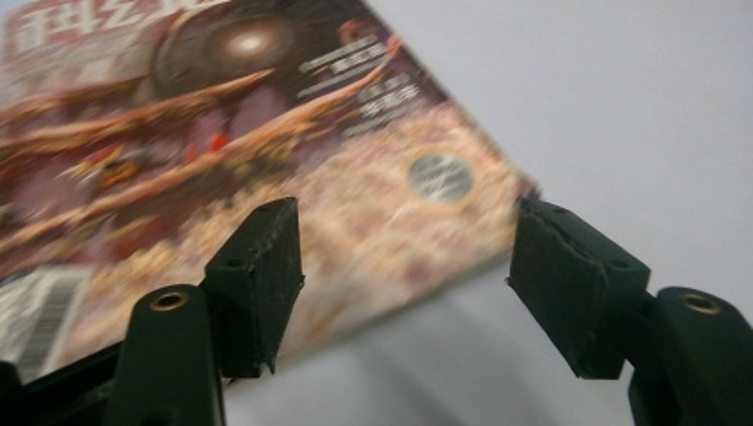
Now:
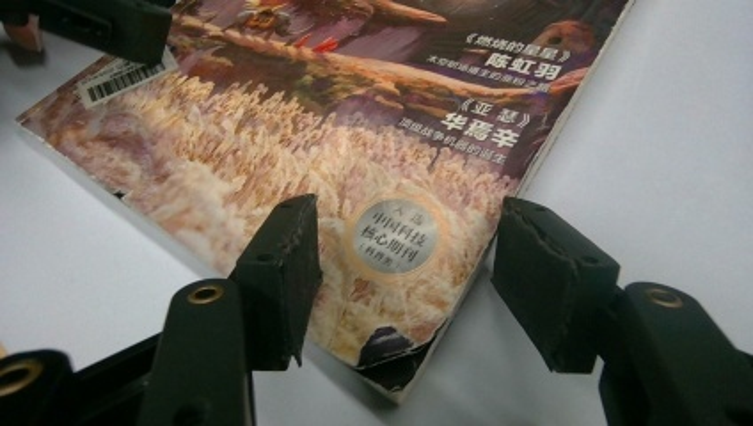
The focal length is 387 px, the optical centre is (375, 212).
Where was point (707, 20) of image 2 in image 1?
out of view
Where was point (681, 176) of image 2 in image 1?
out of view
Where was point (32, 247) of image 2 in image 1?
out of view
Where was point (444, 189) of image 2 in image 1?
moved
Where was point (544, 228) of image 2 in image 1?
on the gripper
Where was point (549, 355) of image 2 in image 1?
on the gripper
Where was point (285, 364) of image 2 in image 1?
on the gripper
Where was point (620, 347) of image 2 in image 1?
on the gripper
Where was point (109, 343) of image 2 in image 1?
out of view
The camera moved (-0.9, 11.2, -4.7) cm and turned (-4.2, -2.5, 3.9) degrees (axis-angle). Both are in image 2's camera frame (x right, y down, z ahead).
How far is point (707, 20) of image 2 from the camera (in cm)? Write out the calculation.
In image 1: out of view, so can't triangulate
Depth ≈ 15.1 cm
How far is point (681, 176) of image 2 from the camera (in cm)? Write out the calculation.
In image 1: out of view, so can't triangulate
Depth ≈ 11.9 cm
